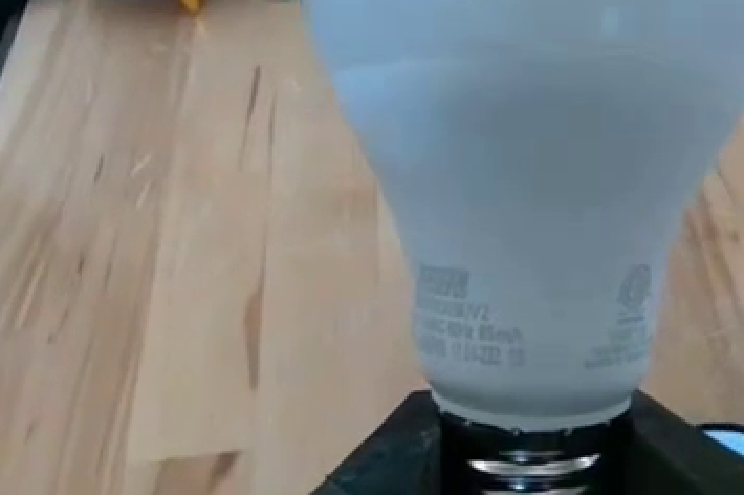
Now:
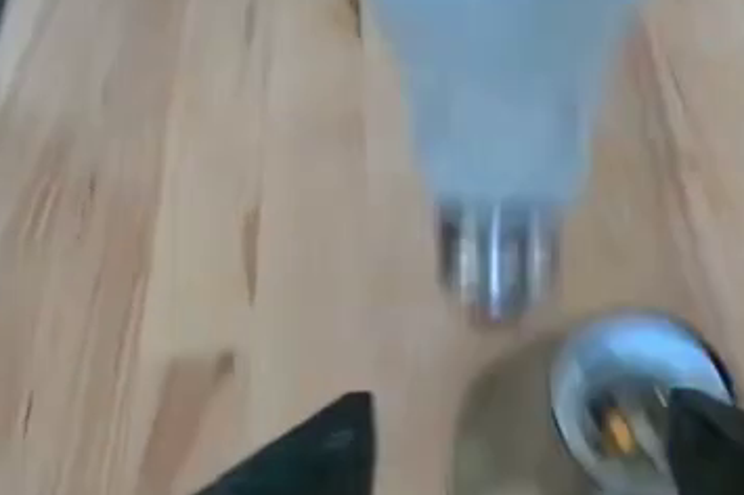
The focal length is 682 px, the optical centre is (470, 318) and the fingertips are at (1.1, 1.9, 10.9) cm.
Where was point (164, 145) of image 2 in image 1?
[160, 218]
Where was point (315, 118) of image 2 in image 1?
[324, 192]
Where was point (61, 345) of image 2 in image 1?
[40, 441]
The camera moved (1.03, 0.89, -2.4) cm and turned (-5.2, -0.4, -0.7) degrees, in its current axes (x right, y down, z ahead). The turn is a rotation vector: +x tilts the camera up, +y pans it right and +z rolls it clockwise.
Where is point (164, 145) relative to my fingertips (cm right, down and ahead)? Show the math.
Same point in image 1: (160, 218)
Lens distortion: small
Without the rotation = (160, 218) rotated by (5.2, 0.4, 0.7) degrees = (162, 150)
Parallax in y = 150 - 145 = 5 px, too small to triangulate
Depth by eye ≈ 29.9 cm
Right of the camera = (x - centre x) · depth / focal length = (164 - 470) · 29.9 / 682 = -13.4 cm
Down from the camera = (y - centre y) · depth / focal length = (145 - 318) · 29.9 / 682 = -7.6 cm
Offset = (right, down, depth) - fingertips = (-13.4, -7.6, 29.9) - (1.1, 1.9, 10.9) = (-14.5, -9.5, 19.0) cm
Would closing now pinch that exact spot? no
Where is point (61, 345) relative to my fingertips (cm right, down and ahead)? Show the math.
Same point in image 1: (40, 441)
Lens distortion: small, but the shift is too small to rely on once the turn is undone
Depth by eye ≈ 26.0 cm
Right of the camera ≈ -15.8 cm
Down from the camera ≈ 1.0 cm
Offset = (right, down, depth) - fingertips = (-15.8, 1.0, 26.0) - (1.1, 1.9, 10.9) = (-16.9, -0.9, 15.1) cm
Would closing now pinch that exact spot? no
